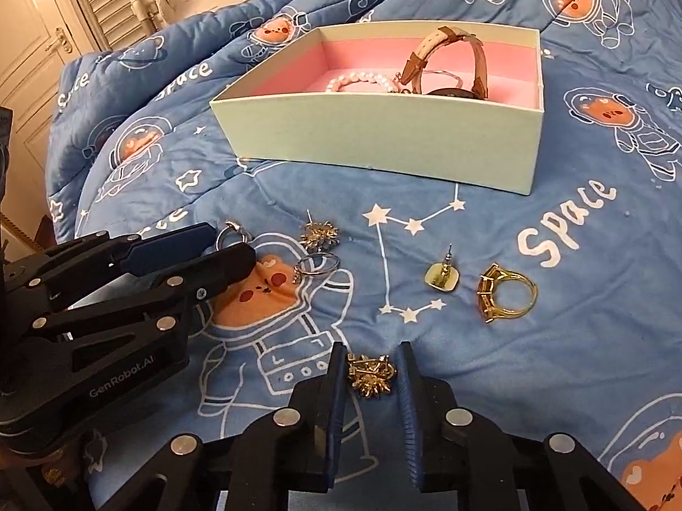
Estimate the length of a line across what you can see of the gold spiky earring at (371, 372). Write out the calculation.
Real span ≈ 1.4 cm
Endpoints: (370, 398), (372, 358)
Apparent span = √((372 - 370)² + (398 - 358)²) = 40 px
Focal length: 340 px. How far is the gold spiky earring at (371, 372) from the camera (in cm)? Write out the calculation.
Distance from the camera = focal length × real span / apparent span = 340 × 1.4 / 40 = 11.9 cm
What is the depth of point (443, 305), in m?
0.132
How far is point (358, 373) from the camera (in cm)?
11.7
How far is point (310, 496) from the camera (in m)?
0.091
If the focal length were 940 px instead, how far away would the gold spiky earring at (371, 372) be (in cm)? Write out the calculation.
Distance from the camera = focal length × real span / apparent span = 940 × 1.4 / 40 = 32.9 cm
